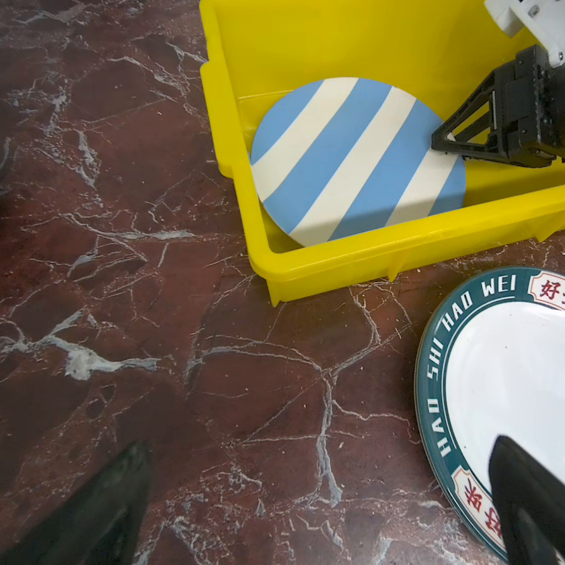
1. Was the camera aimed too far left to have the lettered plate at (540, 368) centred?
Yes.
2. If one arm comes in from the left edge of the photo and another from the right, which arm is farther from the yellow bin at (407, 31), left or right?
Left.
